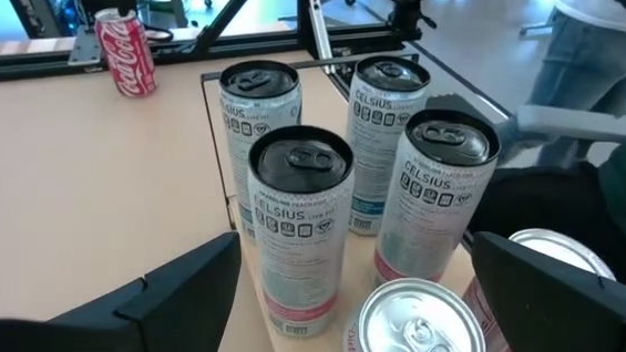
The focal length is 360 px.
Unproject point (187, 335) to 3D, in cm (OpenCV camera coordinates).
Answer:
(-2.6, 3.4, 7.5)

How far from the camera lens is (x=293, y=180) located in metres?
0.174

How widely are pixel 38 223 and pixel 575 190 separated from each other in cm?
71.9

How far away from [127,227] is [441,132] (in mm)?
370

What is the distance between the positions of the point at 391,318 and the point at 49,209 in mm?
439

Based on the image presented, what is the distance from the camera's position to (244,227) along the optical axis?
0.340 meters

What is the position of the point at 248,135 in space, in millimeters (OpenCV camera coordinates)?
(-43, -27, 246)

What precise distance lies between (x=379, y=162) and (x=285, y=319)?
0.454 feet

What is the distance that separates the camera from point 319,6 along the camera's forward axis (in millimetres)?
731

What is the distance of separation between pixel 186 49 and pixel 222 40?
88 millimetres

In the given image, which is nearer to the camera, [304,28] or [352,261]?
[352,261]

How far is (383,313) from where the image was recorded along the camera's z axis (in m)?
0.169

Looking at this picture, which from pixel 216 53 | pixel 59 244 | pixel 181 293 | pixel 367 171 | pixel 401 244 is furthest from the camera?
pixel 216 53

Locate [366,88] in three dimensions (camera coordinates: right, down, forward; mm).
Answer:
(38, -62, 254)

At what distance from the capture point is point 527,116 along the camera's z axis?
65.7cm

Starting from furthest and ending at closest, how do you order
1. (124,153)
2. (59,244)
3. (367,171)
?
(124,153)
(59,244)
(367,171)

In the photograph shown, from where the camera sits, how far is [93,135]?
54.0 centimetres

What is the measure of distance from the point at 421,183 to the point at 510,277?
0.115 metres

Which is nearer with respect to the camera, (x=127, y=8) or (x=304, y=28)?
(x=127, y=8)

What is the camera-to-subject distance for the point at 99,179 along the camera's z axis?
18.59 inches

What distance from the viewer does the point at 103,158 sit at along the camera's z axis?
1.647 feet

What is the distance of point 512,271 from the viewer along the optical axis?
85 millimetres
